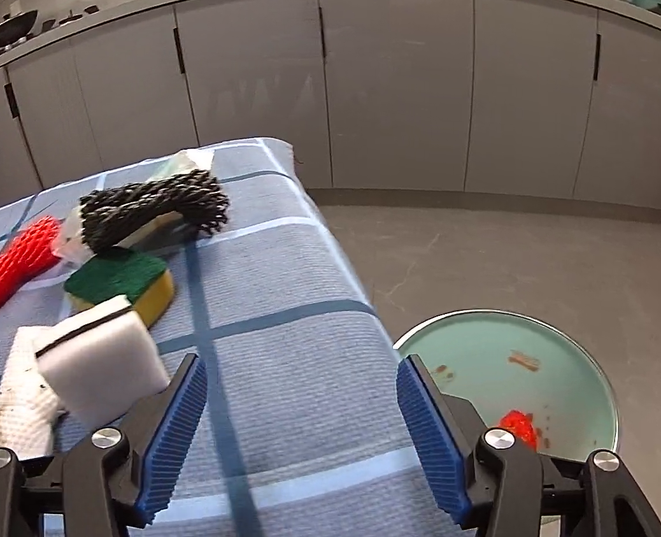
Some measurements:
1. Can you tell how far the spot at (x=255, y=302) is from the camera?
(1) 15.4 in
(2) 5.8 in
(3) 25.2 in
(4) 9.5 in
(4)
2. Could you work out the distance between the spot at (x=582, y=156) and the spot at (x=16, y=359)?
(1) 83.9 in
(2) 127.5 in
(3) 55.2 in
(3)
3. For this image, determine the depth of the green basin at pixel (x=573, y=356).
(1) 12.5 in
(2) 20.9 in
(1)
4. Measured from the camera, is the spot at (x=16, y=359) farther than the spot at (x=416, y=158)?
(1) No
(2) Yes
(1)
